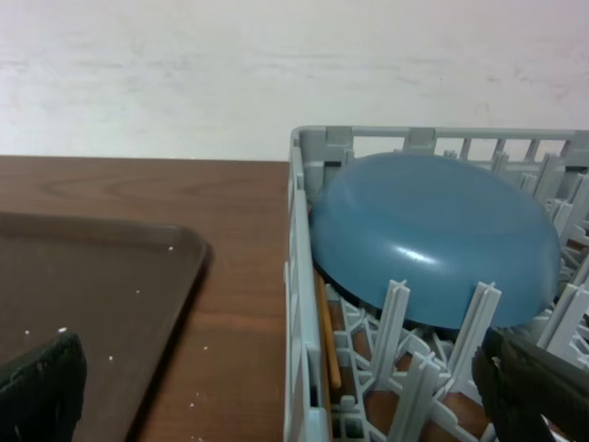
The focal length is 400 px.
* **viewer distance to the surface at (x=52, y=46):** 53.2 centimetres
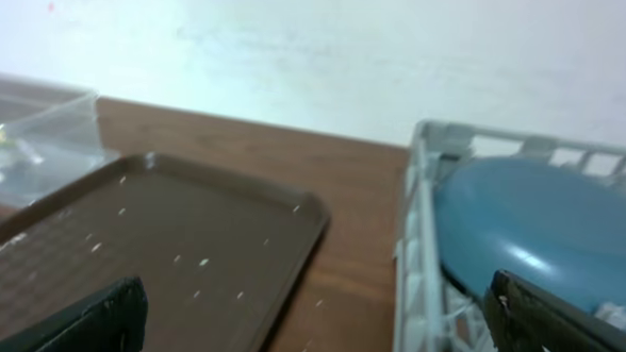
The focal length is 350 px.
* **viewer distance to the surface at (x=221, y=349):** 25.6 centimetres
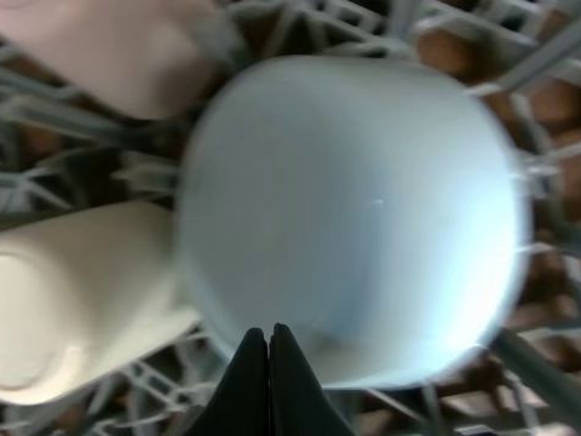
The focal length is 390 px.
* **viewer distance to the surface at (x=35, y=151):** 22.3 centimetres
